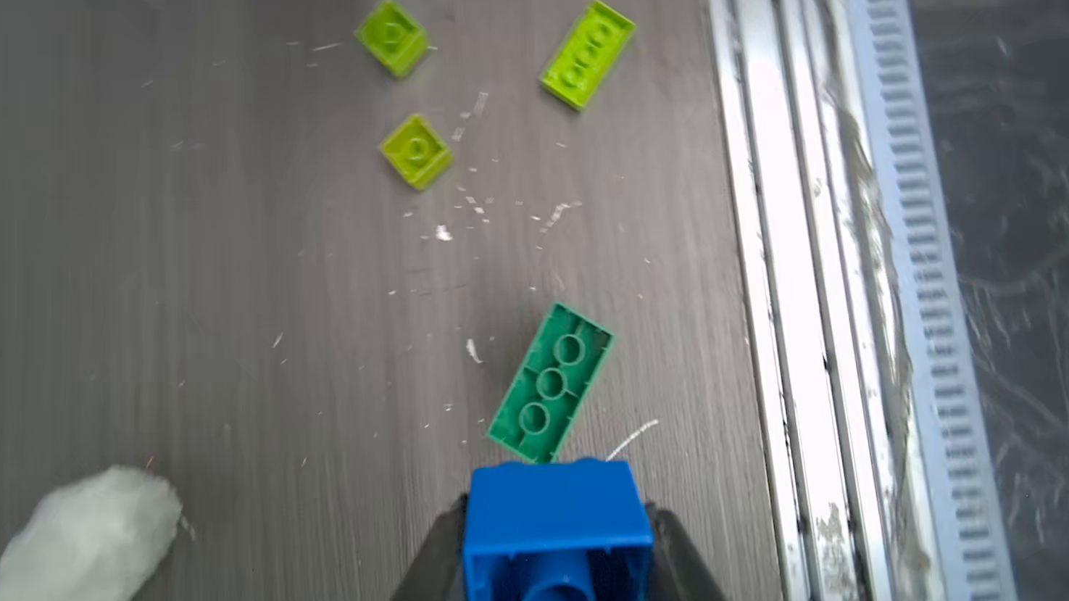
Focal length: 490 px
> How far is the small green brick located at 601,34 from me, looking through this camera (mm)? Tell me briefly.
Maybe 328 millimetres.
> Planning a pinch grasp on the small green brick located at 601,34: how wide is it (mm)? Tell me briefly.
Maybe 36 millimetres.
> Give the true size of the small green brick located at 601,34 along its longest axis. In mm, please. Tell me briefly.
Estimated 68 millimetres.
